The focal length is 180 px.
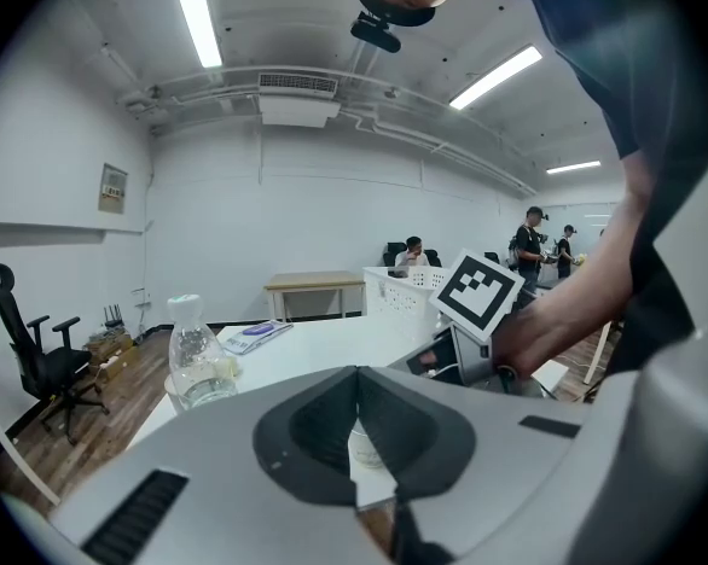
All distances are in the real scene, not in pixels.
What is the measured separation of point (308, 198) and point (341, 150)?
3.120 ft

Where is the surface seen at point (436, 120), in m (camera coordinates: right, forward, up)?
(1.494, 2.443, 2.902)

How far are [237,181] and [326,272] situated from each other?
71.58 inches

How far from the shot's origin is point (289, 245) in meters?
2.455

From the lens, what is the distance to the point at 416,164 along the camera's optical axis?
2.831 meters

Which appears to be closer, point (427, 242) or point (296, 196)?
point (296, 196)

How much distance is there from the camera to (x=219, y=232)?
83.15 inches

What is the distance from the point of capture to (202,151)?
1.797m

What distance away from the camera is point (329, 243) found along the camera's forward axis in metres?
2.623

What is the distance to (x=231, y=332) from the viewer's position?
1.853ft

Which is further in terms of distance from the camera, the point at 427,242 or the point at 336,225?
the point at 427,242

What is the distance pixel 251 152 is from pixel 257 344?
9.226 feet

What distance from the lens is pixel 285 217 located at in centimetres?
237.6

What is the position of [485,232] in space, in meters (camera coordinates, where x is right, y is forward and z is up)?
(2.972, 3.554, 1.125)

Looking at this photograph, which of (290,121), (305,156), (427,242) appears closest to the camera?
(290,121)

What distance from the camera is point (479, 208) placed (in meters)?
3.407

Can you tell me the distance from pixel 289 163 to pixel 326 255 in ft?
4.798

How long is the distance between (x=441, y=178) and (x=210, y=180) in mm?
3872

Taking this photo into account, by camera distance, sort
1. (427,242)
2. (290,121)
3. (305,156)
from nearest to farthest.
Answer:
(290,121) → (305,156) → (427,242)

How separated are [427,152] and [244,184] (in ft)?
10.392

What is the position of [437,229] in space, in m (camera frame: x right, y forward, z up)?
(1.556, 3.140, 0.970)

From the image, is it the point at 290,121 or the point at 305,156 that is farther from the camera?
the point at 305,156

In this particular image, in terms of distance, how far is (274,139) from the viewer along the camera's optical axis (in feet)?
6.932
